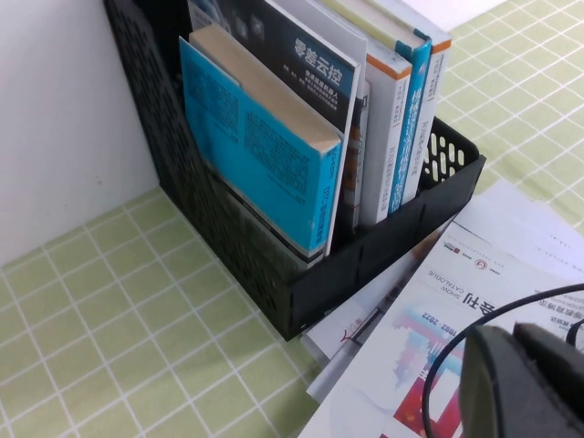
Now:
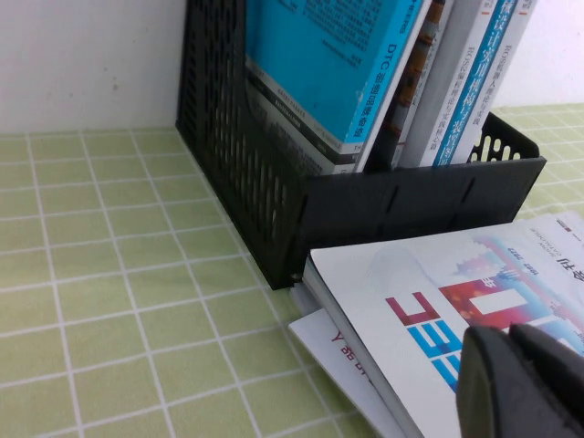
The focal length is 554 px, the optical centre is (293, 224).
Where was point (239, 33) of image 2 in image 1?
[194, 152]
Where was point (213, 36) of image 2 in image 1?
[169, 139]
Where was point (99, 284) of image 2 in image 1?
[156, 385]
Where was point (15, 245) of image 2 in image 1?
[81, 371]
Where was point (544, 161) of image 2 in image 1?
[484, 158]
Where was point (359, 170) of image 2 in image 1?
[327, 253]
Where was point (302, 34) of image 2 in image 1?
[249, 161]
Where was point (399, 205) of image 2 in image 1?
[368, 254]
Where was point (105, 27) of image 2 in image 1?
[73, 148]
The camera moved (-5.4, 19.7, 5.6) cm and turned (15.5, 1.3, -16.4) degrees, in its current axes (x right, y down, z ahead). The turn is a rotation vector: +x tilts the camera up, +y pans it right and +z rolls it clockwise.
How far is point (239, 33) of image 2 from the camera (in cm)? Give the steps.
Match in image 1: (194, 152)
Lens distortion: small
Without the rotation = (194, 152) rotated by (-15.5, -1.3, 16.4) degrees = (185, 274)
Parallax in y = 274 - 33 = 241 px
Pixels from centre = 274 - 224 = 50 px
Depth = (focal length * move down - pixels from centre * move ahead) / parallax = (554 * 19.7 - 50 * 5.6) / 241 = (10913.8 - 280) / 241 = 10633.8 / 241 = 44.1 cm
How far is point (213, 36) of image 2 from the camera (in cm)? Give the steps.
Match in image 1: (169, 139)
Lens distortion: small
Without the rotation = (169, 139) rotated by (-15.5, -1.3, 16.4) degrees = (165, 255)
Parallax in y = 255 - 36 = 219 px
Pixels from centre = 255 - 224 = 31 px
Depth = (focal length * move down - pixels from centre * move ahead) / parallax = (554 * 19.7 - 31 * 5.6) / 219 = (10913.8 - 173.6) / 219 = 10740.2 / 219 = 49.0 cm
